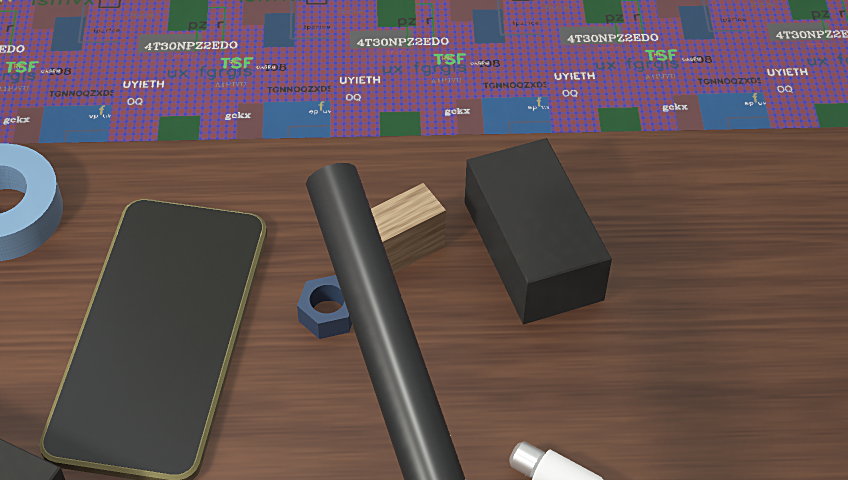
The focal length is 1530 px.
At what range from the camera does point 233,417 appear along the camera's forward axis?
710 millimetres

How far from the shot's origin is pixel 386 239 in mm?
736

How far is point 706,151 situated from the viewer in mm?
811

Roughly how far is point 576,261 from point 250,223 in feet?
0.547

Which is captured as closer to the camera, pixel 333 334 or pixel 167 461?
pixel 167 461

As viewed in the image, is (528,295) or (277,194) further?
(277,194)

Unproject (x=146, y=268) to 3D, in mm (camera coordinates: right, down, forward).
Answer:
(-136, 14, 751)

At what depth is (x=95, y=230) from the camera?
30.53 inches

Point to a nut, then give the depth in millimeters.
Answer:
[323,320], 727 millimeters

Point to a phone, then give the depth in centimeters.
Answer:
(156,343), 72.5 centimeters

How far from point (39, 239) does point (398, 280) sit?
0.181 m

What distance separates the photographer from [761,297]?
2.475 feet

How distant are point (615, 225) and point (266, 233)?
0.177 meters

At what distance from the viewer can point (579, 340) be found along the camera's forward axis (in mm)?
738

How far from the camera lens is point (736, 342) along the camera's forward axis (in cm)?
73.8

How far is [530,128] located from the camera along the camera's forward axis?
195.5cm

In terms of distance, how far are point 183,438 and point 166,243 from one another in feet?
0.368

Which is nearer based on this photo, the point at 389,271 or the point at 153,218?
the point at 389,271

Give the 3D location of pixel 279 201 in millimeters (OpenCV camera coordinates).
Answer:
(-74, -20, 788)
